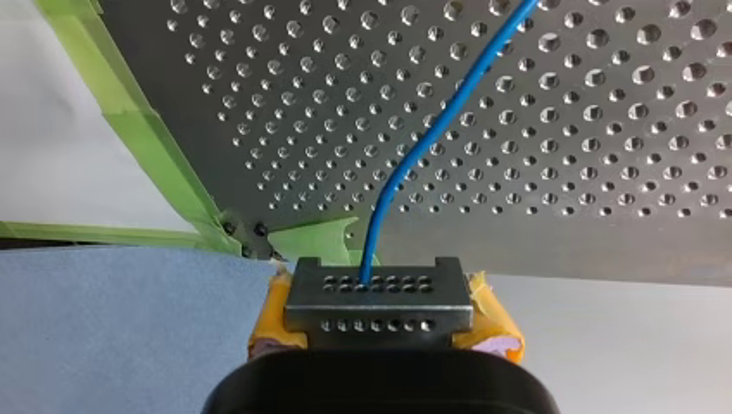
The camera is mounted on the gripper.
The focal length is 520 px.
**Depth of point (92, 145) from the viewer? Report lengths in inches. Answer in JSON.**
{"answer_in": 15.1}

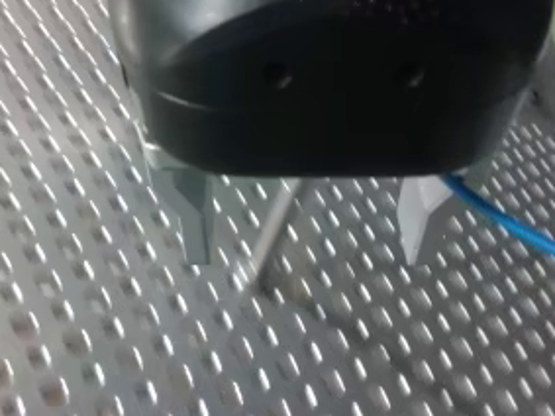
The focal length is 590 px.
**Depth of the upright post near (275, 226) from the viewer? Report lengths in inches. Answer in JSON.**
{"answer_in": 9.6}

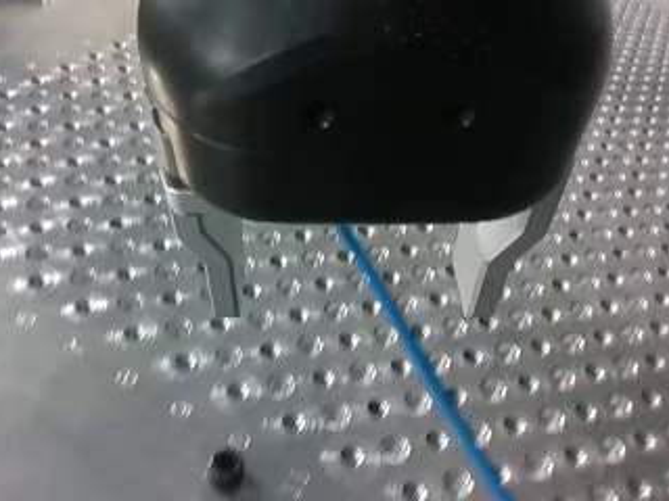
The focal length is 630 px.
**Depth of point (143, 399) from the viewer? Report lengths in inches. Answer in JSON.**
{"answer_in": 7.3}

